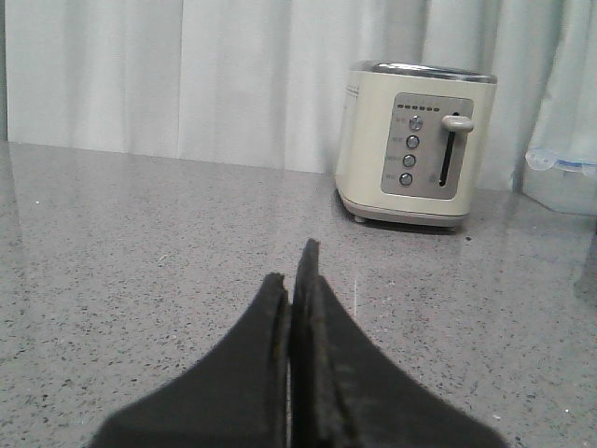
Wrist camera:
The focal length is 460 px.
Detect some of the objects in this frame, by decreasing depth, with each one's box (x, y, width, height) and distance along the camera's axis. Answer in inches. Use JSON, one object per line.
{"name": "clear plastic container", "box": [522, 148, 75, 68], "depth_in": 26.0}
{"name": "cream toaster", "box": [335, 61, 162, 166], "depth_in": 19.2}

